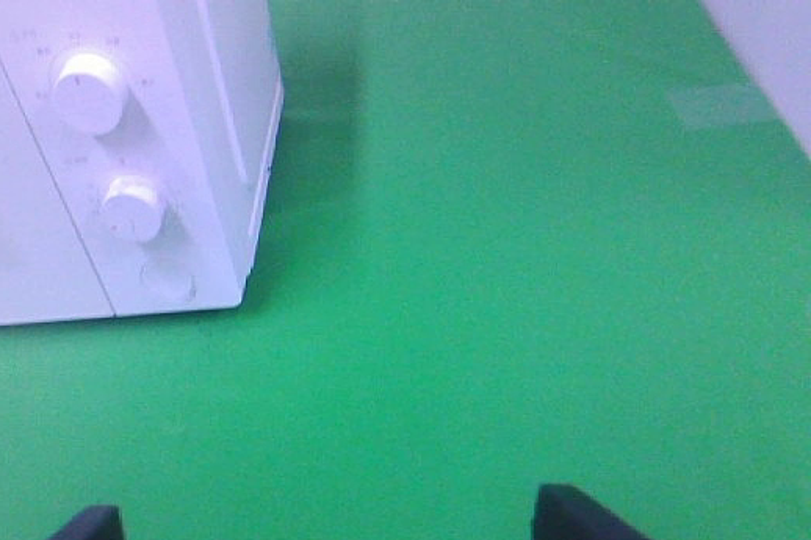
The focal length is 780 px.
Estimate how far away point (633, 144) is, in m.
0.626
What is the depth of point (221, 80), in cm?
49.1
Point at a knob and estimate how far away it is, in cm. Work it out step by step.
Position in the image: (88, 85)
Edge pixels: (77, 130), (102, 54)
Size in pixels = √((102 − 77)² + (130 − 54)²) = 80 px
Real size ≈ 4.1 cm
Depth = focal length × real size / size in pixels = 780 × 4.1 / 80 = 40.0 cm
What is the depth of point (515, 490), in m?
0.422
